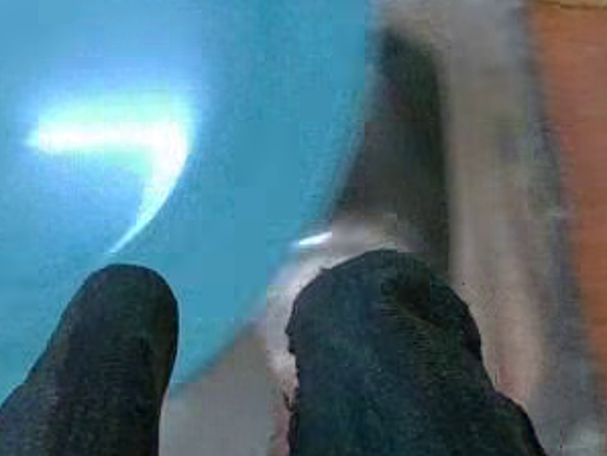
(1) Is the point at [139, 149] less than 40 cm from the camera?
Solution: Yes
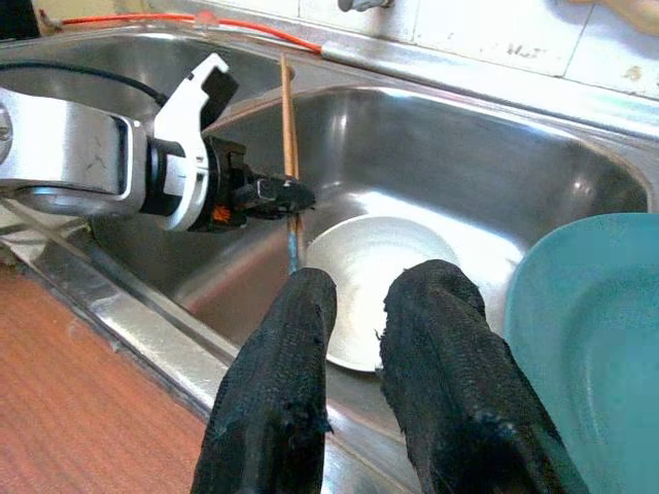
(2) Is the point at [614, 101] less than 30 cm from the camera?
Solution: No
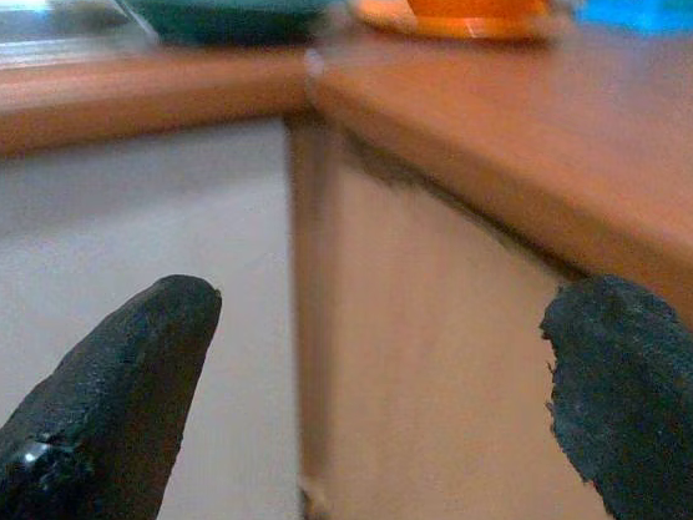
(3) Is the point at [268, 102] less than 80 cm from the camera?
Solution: Yes
